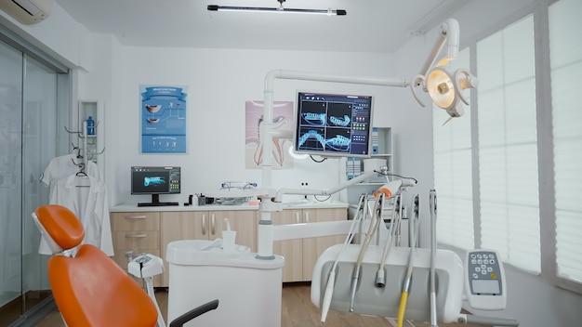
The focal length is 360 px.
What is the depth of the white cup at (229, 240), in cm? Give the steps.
Endpoints: (228, 230), (228, 250)
Actual span ≈ 10.6 cm
Apparent span = 250 − 230 = 20 px
Distance = focal length × actual span / apparent span = 360 × 10.6 / 20 = 190.8 cm
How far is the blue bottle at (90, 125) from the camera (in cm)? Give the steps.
Endpoints: (90, 115), (91, 135)
Actual span ≈ 20.2 cm
Apparent span = √((91 − 90)² + (135 − 115)²) = 20 px
Distance = focal length × actual span / apparent span = 360 × 20.2 / 20 = 363.6 cm
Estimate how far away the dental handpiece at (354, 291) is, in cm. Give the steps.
Endpoints: (357, 265), (351, 312)
Actual span ≈ 17.0 cm
Apparent span = √((357 − 351)² + (312 − 265)²) = 47 px
Distance = focal length × actual span / apparent span = 360 × 17.0 / 47 = 130.2 cm
